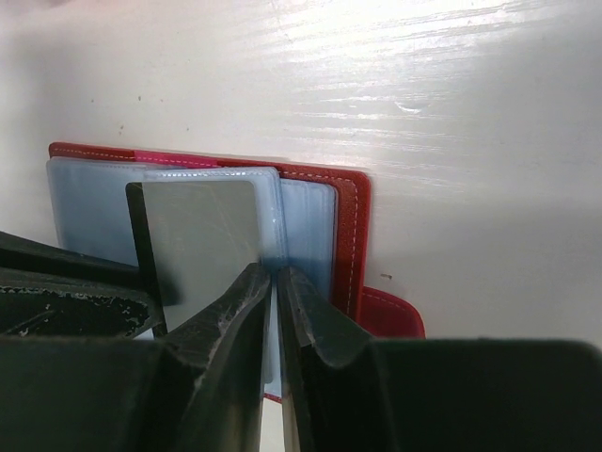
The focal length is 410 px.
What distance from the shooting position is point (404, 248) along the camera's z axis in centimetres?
13.8

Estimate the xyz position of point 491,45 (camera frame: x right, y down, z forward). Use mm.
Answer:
(51, -48, 110)

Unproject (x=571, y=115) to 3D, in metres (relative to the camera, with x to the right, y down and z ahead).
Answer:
(0.070, -0.029, 0.108)

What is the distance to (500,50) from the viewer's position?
109 mm

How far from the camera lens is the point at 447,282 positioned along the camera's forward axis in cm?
13.5

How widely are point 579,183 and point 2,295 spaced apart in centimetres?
18.1

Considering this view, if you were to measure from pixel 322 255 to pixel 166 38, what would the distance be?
0.100 metres

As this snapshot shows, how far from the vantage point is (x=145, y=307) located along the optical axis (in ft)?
0.546

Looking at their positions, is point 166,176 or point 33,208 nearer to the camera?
point 166,176

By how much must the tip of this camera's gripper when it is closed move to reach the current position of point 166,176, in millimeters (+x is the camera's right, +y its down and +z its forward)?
(-44, -38, 12)

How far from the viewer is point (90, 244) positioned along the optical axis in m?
0.199

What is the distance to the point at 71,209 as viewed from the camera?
199 millimetres

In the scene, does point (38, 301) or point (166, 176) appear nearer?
point (38, 301)

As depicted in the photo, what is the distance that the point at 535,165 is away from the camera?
0.375 feet

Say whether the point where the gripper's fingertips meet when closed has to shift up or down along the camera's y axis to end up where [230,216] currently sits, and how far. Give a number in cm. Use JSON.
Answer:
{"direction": "up", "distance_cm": 2.1}

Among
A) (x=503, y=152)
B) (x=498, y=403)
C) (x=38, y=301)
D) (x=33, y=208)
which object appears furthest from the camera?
(x=33, y=208)

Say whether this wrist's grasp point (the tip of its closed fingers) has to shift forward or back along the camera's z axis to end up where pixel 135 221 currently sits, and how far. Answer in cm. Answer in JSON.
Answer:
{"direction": "forward", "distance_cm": 2.6}

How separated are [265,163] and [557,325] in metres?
0.107

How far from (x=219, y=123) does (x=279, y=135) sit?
2.6cm

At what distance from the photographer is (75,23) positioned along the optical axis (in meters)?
0.166

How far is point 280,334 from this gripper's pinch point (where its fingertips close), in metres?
0.028

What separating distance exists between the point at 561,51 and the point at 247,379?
0.112 metres

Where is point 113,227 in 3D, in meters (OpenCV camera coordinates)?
(-0.089, 0.001, 0.188)

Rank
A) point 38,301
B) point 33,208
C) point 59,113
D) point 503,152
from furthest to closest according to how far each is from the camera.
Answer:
point 33,208, point 59,113, point 38,301, point 503,152

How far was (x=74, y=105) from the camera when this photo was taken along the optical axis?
0.594 ft
